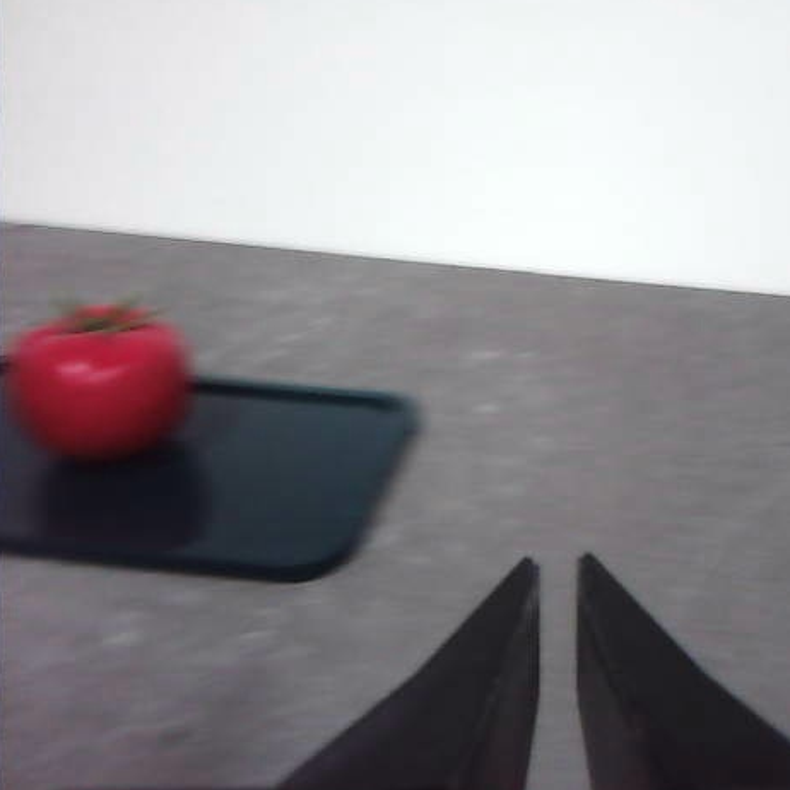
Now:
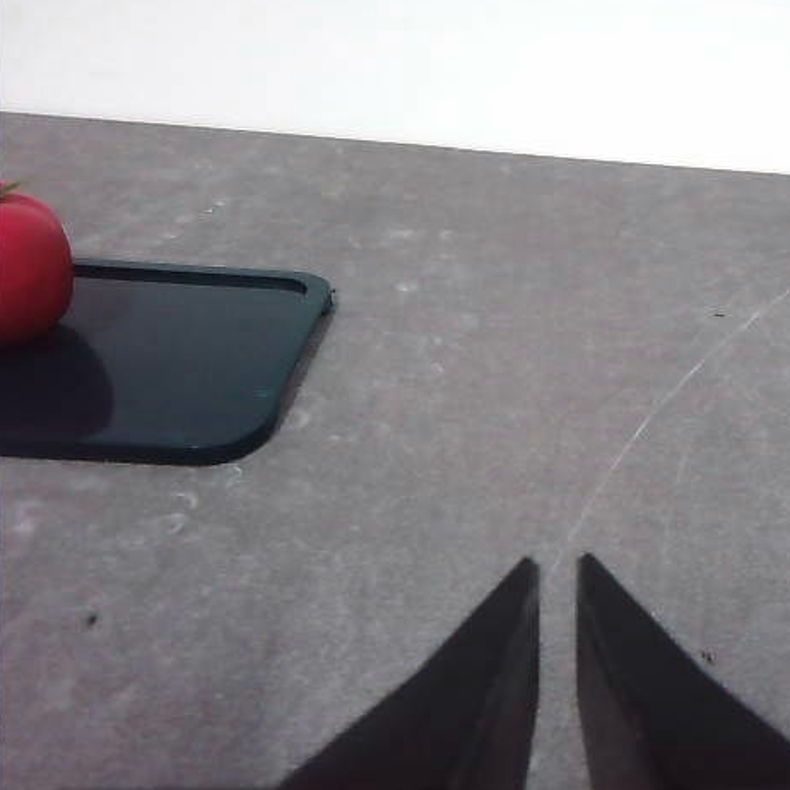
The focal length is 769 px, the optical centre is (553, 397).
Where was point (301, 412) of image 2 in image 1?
[383, 532]
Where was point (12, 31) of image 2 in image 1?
[147, 163]
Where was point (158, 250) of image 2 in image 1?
[262, 368]
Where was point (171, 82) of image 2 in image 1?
[284, 211]
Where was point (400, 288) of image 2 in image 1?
[483, 409]
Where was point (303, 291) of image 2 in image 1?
[390, 411]
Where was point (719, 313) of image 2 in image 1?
[787, 443]
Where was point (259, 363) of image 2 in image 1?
[346, 481]
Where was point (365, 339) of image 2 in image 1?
[444, 460]
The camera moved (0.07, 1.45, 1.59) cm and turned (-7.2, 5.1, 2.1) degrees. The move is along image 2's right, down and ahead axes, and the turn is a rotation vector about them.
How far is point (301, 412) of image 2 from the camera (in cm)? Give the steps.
Match in image 1: (383, 532)
Lens distortion: small
Without the rotation = (383, 532) rotated by (7.2, -5.1, -2.1) degrees = (316, 443)
Parallax in y = 443 - 412 = 31 px
Pixels from centre = 443 - 397 = 46 px
Depth = (focal length · move down - pixels from centre · move ahead) / parallax = (769 · 1.45 - 46 · 1.59) / 31 = (1115.05 - 73.14) / 31 = 1041.91 / 31 = 33.6 cm
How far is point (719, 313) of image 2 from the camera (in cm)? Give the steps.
Match in image 1: (787, 443)
Lens distortion: small
Without the rotation = (787, 443) rotated by (7.2, -5.1, -2.1) degrees = (714, 339)
Parallax in y = 339 - 313 = 26 px
Pixels from centre = 339 - 397 = -58 px
Depth = (focal length · move down - pixels from centre · move ahead) / parallax = (769 · 1.45 - (-58) · 1.59) / 26 = (1115.05 - (-92.22)) / 26 = 1207.27 / 26 = 46.4 cm
